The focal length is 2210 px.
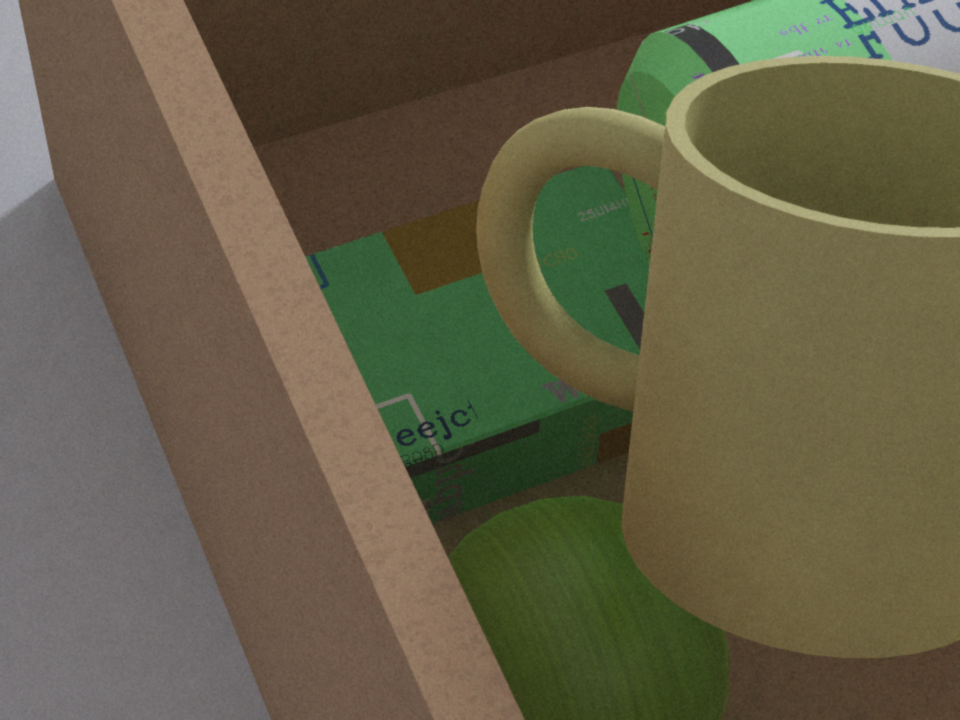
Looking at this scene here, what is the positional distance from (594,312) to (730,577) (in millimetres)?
167

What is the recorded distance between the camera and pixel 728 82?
367mm

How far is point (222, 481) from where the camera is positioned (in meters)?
0.440

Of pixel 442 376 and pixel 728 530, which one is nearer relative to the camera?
pixel 728 530

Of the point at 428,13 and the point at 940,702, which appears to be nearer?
the point at 940,702

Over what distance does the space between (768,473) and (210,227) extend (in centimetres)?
9.7

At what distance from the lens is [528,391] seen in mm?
502

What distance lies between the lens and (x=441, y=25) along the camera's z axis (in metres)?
0.575

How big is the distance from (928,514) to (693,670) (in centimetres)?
10.1

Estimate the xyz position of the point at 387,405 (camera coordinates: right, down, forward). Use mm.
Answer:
(-21, 10, 499)

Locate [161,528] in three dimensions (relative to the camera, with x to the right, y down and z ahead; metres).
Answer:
(-0.074, 0.039, 0.517)

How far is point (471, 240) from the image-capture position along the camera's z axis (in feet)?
1.731

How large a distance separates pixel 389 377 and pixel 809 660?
114 mm

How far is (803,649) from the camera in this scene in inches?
14.04

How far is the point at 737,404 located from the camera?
342 mm

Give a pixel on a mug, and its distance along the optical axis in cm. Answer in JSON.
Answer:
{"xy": [775, 344], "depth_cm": 33.3}

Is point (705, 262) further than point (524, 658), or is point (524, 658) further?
point (524, 658)

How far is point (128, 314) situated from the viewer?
0.509 metres
